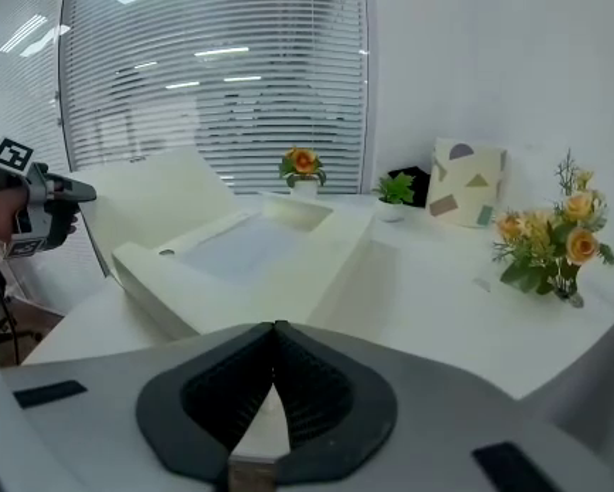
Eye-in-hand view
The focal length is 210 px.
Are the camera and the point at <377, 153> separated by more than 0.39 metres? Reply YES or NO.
YES

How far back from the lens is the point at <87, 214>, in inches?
9.2 inches

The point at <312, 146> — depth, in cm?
58.6 centimetres

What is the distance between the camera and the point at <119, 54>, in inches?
13.6 inches

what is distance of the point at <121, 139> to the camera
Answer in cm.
48.7 centimetres

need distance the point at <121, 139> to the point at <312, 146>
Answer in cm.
63.3 centimetres

